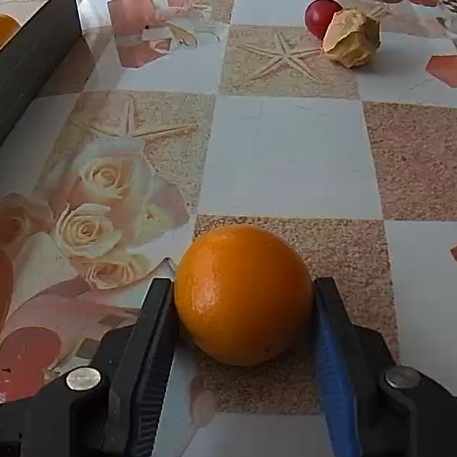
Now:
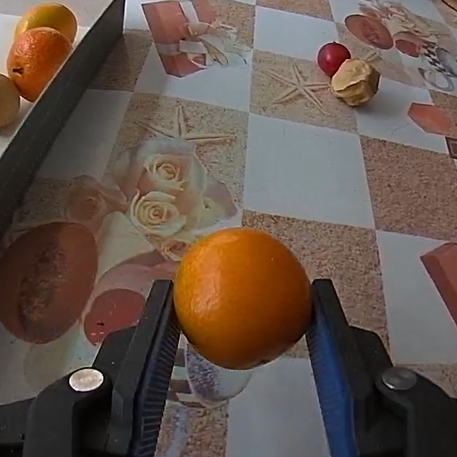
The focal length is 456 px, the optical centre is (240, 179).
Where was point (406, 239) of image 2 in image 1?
[429, 228]
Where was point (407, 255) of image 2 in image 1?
[432, 249]
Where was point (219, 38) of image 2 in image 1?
[190, 20]
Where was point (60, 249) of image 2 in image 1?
out of view
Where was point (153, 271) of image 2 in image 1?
[73, 303]
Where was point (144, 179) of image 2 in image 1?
[77, 190]
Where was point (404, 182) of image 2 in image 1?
[424, 152]
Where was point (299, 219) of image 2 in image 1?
[273, 217]
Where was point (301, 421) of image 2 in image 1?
out of view
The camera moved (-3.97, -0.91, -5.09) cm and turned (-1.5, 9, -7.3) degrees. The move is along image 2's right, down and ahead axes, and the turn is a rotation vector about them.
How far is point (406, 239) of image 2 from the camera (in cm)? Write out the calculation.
In image 1: (429, 228)
Lens distortion: too large to triangulate
Depth ≈ 20.3 cm
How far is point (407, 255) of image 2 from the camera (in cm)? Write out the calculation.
In image 1: (432, 249)
Lens distortion: too large to triangulate
Depth ≈ 19.6 cm
